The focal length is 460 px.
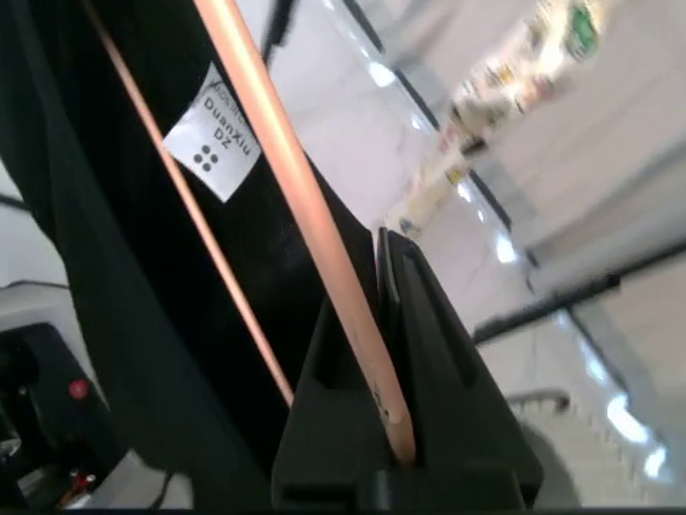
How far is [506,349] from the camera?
1.40m

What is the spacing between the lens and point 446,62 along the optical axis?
155.5cm

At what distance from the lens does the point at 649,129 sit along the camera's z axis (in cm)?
115.9

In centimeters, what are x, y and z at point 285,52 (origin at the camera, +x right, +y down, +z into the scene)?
(-19.7, -69.8, 156.1)

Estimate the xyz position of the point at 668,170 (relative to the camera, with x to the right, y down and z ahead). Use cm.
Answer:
(80.1, -21.3, 113.3)

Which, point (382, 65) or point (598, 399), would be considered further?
point (382, 65)

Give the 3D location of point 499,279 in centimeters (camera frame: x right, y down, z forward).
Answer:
(50.7, 7.2, 150.1)

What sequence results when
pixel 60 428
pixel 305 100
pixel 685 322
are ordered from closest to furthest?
pixel 60 428
pixel 685 322
pixel 305 100

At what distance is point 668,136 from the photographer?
112.0cm

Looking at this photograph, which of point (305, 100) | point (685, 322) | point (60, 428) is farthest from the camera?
point (305, 100)

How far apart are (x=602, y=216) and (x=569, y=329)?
409 mm

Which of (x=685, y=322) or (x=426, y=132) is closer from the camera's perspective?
(x=685, y=322)

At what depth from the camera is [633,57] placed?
114.0 centimetres

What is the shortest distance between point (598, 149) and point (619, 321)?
0.53m

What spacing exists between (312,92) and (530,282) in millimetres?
959

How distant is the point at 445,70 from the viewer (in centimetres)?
157.6

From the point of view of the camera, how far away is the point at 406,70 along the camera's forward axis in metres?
1.67

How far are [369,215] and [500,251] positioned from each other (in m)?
0.48

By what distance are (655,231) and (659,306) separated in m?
0.27

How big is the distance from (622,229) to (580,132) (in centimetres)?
30.3

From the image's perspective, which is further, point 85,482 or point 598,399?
point 598,399

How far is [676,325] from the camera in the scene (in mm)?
1293

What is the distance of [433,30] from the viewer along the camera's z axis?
1535mm
